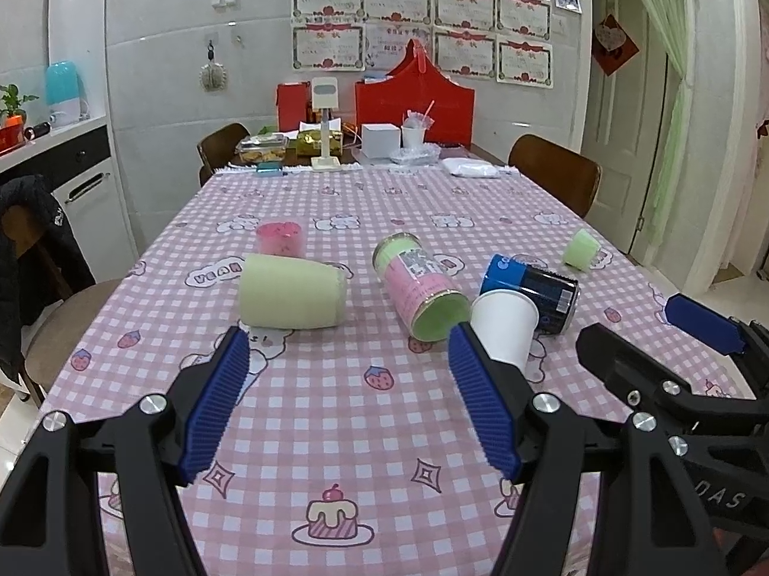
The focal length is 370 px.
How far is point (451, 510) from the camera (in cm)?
20.0
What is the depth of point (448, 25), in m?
1.22
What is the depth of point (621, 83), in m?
1.70
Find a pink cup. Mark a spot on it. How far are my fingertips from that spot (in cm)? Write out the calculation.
Where the fingertips would meet: pixel (347, 332), depth ≈ 13.1 cm
Pink cup: pixel (276, 238), depth ≈ 43.9 cm
Forward = object depth − fingertip depth = 43.9 − 13.1 = 30.8 cm
Right of the fingertips ≈ -8.6 cm
Down from the fingertips ≈ -3.4 cm
Straight-line distance = √(forward² + right² + down²) = √(30.8² + (-8.6)² + (-3.4)²) = 32.2 cm
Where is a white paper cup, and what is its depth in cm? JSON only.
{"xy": [503, 323], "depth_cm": 30.3}
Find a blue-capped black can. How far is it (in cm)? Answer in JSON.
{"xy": [552, 294], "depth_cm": 34.6}
